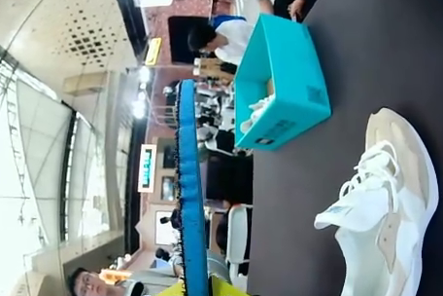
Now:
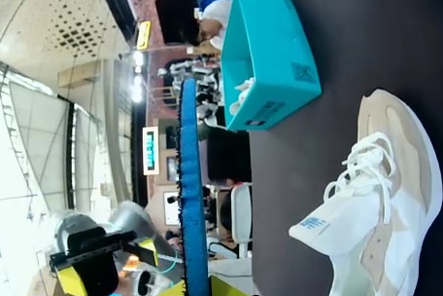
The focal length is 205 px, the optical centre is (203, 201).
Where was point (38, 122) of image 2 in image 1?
[40, 124]
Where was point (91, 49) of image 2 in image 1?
[100, 59]
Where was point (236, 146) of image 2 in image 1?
[236, 168]
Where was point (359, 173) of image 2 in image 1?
[369, 176]
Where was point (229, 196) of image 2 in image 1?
[226, 216]
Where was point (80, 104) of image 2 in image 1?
[82, 113]
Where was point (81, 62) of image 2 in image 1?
[88, 71]
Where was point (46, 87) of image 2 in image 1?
[51, 90]
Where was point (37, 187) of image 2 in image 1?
[31, 190]
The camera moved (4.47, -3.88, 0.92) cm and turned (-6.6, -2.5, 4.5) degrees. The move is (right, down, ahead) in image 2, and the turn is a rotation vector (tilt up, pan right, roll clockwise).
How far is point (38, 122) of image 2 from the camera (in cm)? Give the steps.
Same point in image 1: (40, 124)
Lens distortion: too large to triangulate
Depth by eye ≈ 395.3 cm
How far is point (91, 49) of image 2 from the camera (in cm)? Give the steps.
Same point in image 1: (100, 59)
Lens distortion: too large to triangulate
Depth by eye ≈ 430.4 cm
